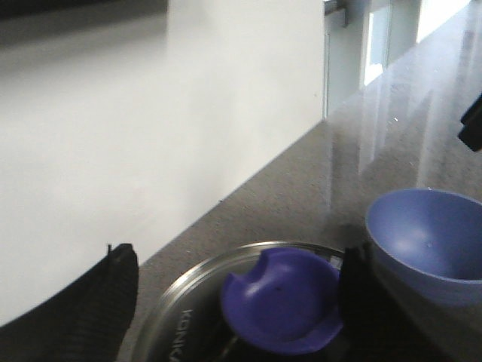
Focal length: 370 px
Need the left-right offset of the light blue bowl at (425, 230) wrt the fingertips.
Approximately 8.9 inches right.
Along the approach direction, how far is the light blue bowl at (425, 230) past the fingertips?
Roughly 11.5 inches.
